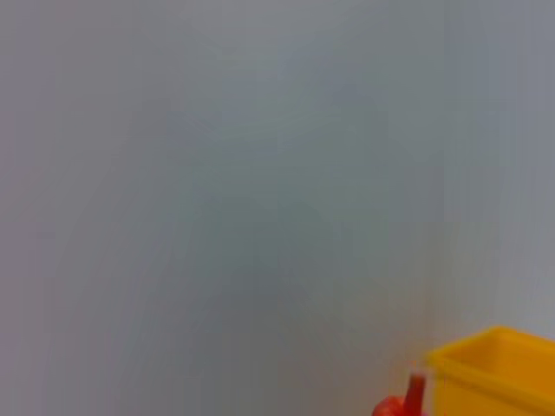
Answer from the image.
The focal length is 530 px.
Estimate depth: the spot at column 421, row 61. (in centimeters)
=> I'd estimate 54.7 centimeters.
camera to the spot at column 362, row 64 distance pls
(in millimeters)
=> Approximately 479 millimeters.
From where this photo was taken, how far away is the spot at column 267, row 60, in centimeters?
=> It's roughly 39.8 centimeters from the lens.
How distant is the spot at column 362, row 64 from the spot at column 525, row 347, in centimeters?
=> 31.4 centimeters or so.
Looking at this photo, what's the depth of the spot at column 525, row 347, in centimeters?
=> The camera is 51.5 centimeters from the spot at column 525, row 347.
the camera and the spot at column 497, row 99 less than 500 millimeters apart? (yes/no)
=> No.
